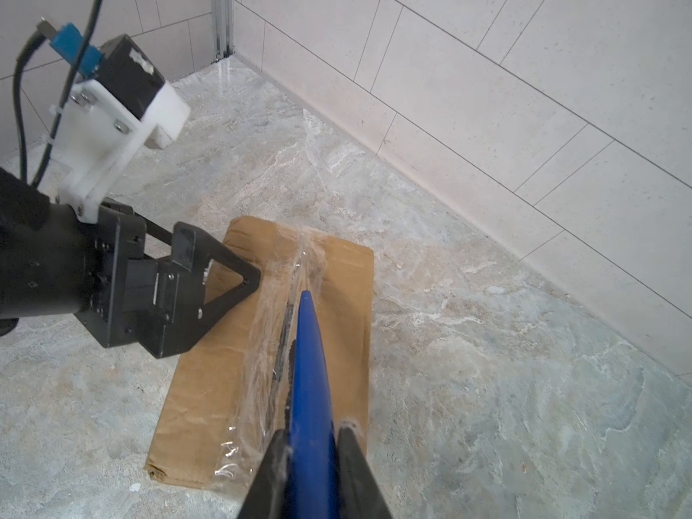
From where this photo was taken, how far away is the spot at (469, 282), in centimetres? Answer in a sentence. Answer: Along the camera's viewing axis, the spot at (469, 282) is 50.9 cm out.
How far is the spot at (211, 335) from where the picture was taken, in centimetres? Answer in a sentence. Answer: Seen from the camera, the spot at (211, 335) lies at a depth of 18.5 cm.
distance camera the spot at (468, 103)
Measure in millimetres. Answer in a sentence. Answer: The spot at (468, 103) has a depth from the camera of 498 mm.
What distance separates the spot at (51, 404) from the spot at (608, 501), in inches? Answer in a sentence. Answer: Going straight from the spot at (51, 404) to the spot at (608, 501) covers 26.0 in.
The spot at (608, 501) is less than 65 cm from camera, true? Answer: Yes.
